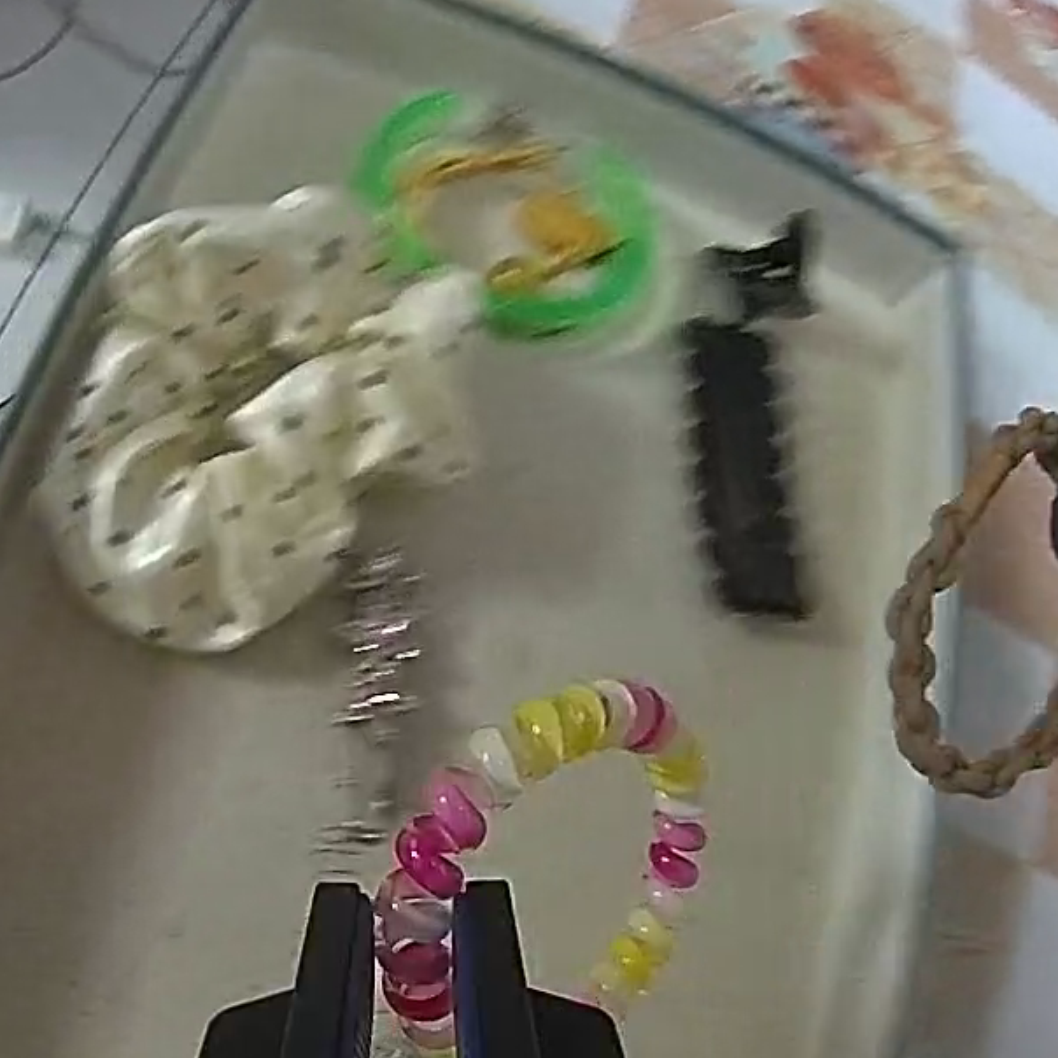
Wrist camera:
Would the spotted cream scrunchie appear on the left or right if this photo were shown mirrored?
right
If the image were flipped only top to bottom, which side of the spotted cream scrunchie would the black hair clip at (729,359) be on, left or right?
right
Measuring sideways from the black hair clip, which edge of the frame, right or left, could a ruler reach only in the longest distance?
left
